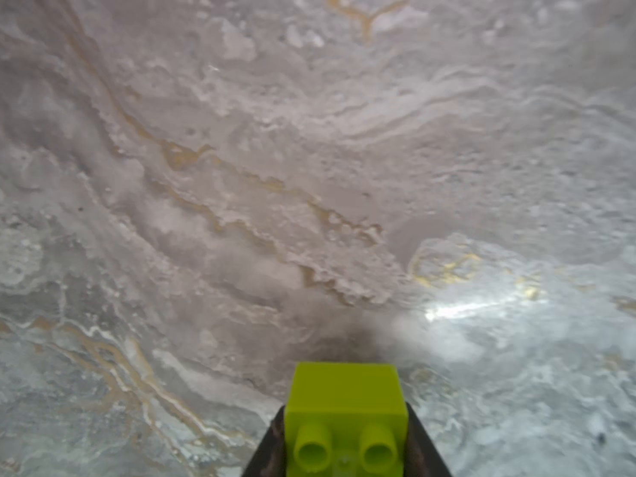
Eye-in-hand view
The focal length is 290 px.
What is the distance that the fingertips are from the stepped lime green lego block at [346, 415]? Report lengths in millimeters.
23
